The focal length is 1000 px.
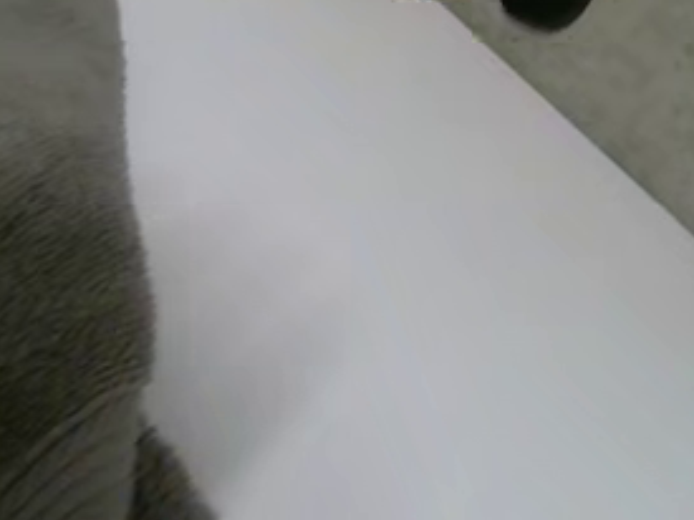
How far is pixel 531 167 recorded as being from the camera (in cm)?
60.3

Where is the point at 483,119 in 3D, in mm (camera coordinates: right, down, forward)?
(80, -85, 611)

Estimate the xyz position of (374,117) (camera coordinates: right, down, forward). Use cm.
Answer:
(1.4, -7.4, 51.8)

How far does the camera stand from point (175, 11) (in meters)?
0.457

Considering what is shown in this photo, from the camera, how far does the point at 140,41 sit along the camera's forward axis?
0.421 metres

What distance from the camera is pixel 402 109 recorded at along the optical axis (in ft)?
1.792

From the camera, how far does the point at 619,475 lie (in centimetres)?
41.4

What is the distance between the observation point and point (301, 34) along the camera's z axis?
0.530 metres

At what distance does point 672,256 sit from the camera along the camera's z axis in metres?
0.645

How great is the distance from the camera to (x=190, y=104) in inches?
16.38

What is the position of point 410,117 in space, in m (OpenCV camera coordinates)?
(0.033, -0.078, 0.548)

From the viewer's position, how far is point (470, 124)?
1.940 ft
